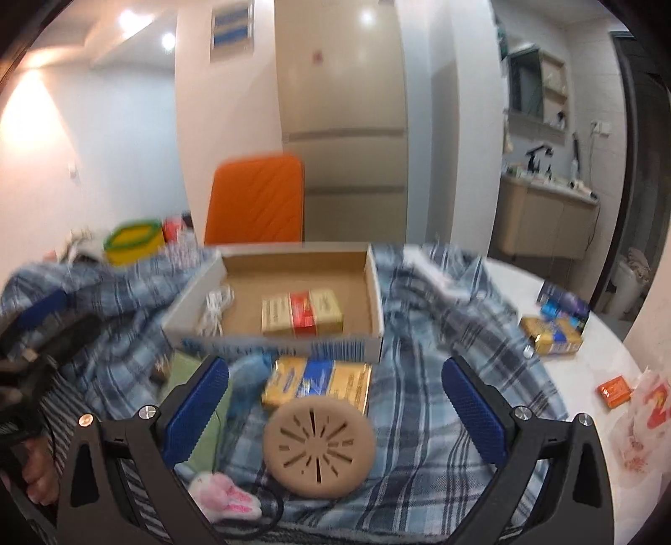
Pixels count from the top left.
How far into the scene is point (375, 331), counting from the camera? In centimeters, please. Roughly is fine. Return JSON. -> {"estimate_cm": 25}
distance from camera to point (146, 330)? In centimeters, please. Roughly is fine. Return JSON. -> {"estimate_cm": 29}
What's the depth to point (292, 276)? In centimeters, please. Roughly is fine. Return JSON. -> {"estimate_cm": 39}
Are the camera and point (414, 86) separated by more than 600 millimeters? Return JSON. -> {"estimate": true}
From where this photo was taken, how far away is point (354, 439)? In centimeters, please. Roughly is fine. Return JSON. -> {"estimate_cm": 15}
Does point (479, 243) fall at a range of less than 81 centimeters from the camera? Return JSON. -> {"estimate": false}
